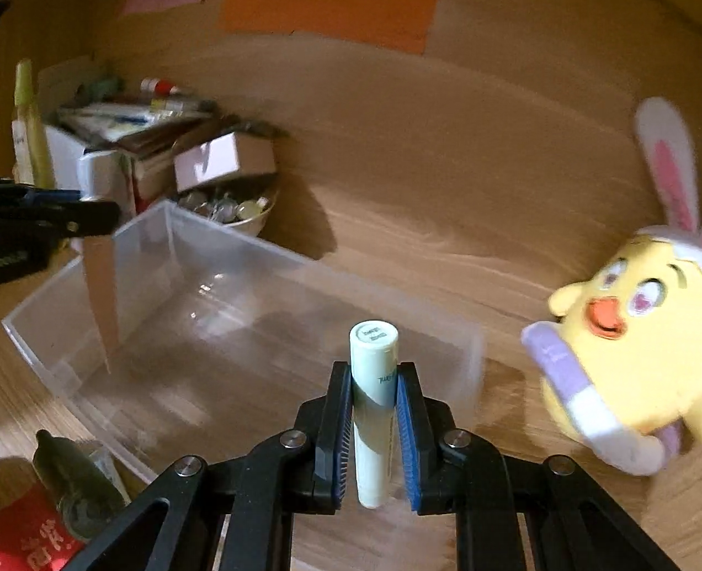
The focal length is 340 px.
Q: Camera-to-spot at pixel (272, 63) range? (in cm) Return JSON.
A: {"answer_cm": 26.5}
Q: What's the distance to the spot at pixel (389, 321) from the camera position? (in cm) Return JSON.
A: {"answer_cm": 21.6}
Q: Please compare the spot at pixel (340, 55) and the spot at pixel (153, 389) and say which is nearer to the camera. Return JSON.
A: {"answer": "spot at pixel (153, 389)"}
Q: Depth to the spot at pixel (163, 447), please. (in cm) Return JSON.
A: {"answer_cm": 17.2}
Q: Distance, the spot at pixel (389, 321) to the spot at pixel (272, 63)? (in cm) Return JSON.
A: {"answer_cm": 25.6}
Q: dist the spot at pixel (340, 55) to the spot at pixel (163, 447)? (in cm) Return JSON.
A: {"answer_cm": 32.3}
Q: Not the pixel distance, the real one: how far is the spot at pixel (530, 187) from the spot at pixel (153, 389)? (in cm) Return JSON.
A: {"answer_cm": 33.3}
